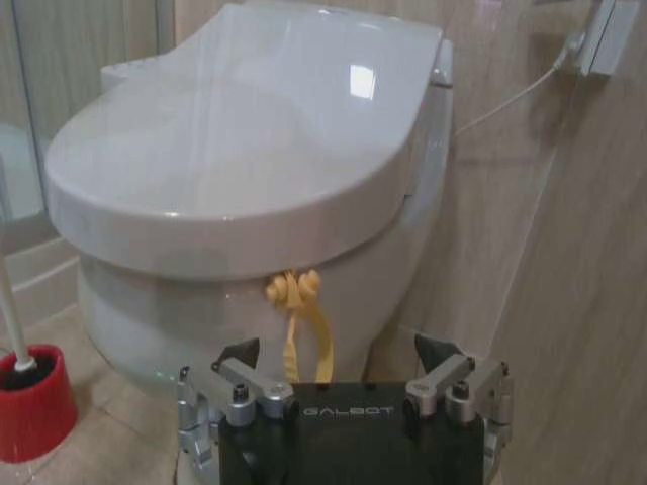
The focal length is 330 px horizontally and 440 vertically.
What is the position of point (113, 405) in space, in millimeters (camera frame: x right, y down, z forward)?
(-390, 218, 589)

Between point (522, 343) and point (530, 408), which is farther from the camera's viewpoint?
point (522, 343)

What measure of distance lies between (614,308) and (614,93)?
0.312 m

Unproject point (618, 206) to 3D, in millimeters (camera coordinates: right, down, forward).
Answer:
(441, -45, 490)

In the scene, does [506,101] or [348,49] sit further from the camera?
[506,101]

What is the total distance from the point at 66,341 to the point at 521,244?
998 mm

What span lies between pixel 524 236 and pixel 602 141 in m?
0.195

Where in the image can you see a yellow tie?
(326, 360)

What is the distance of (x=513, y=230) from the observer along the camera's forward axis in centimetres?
72.3

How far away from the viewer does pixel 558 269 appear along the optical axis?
2.060 feet

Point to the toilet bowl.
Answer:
(152, 314)

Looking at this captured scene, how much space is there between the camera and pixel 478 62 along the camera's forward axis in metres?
0.696

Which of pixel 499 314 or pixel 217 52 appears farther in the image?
pixel 499 314

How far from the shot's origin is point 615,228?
48.3 cm

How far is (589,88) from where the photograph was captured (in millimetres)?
620

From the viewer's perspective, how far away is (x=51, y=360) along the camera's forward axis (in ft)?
1.842

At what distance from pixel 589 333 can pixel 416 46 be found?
0.409 m

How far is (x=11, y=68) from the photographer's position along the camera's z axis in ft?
2.239

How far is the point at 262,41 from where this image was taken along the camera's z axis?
478 millimetres

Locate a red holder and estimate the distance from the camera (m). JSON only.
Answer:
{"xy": [35, 399], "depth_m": 0.512}
